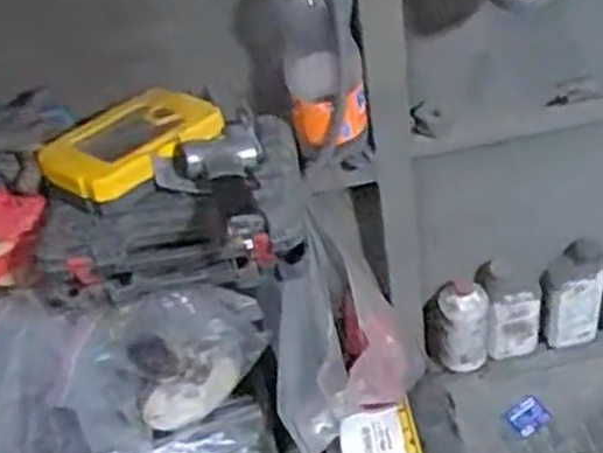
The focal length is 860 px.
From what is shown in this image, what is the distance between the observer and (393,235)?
4.130 feet

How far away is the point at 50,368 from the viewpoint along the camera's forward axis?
3.478ft

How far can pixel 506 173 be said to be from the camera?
1.183 m

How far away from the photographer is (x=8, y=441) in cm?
110.5

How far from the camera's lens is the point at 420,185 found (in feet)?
3.878

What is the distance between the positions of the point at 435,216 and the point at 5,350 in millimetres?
593

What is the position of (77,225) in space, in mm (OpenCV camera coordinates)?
(-224, 1, 917)

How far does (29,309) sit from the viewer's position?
101.8 cm

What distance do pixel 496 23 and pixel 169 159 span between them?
1.353ft

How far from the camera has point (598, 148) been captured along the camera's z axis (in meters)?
1.163

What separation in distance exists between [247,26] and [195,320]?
13.52 inches

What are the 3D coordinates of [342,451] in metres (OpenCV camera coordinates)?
(0.061, 0.332, 1.249)

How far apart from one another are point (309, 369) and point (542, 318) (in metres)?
0.427

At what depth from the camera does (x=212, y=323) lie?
3.444 ft

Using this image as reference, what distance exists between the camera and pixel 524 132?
3.658ft

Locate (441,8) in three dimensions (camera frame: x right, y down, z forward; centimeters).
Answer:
(16.3, -24.9, 99.1)
